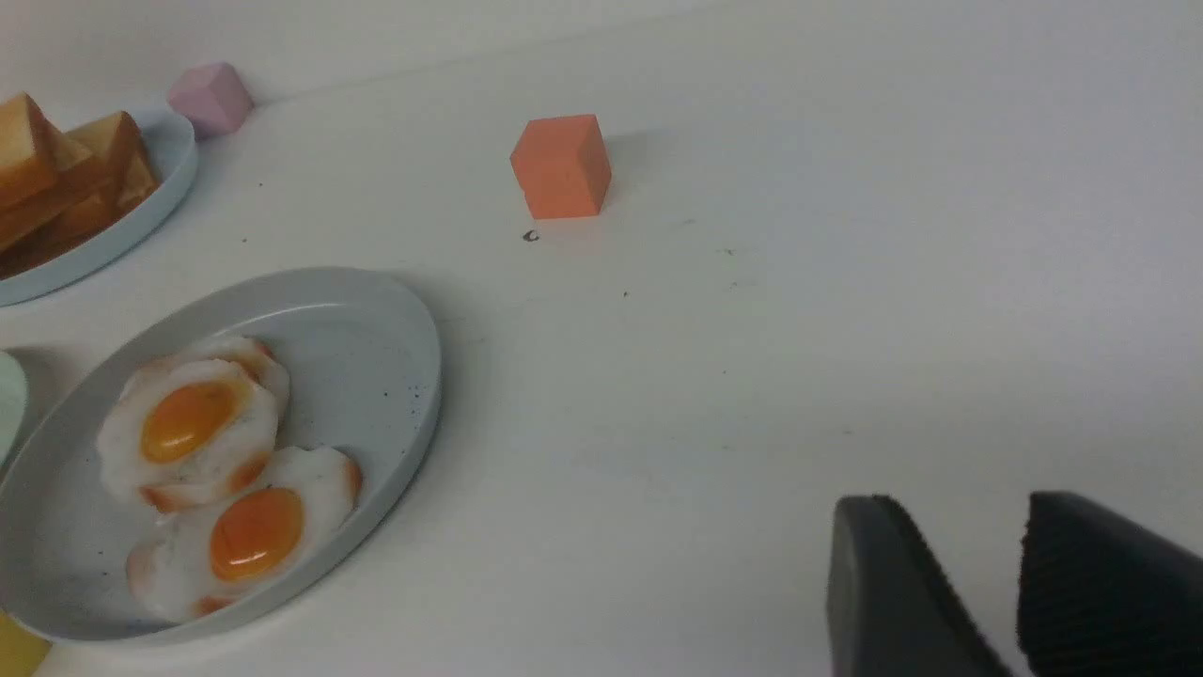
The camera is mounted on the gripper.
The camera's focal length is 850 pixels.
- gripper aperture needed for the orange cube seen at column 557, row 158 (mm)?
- roughly 46mm
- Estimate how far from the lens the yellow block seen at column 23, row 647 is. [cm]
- roughly 30.0cm
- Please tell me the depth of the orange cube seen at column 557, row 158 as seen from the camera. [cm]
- roughly 39.4cm
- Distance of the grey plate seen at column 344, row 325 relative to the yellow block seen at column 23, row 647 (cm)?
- roughly 17.3cm
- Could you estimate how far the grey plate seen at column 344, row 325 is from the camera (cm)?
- roughly 39.7cm
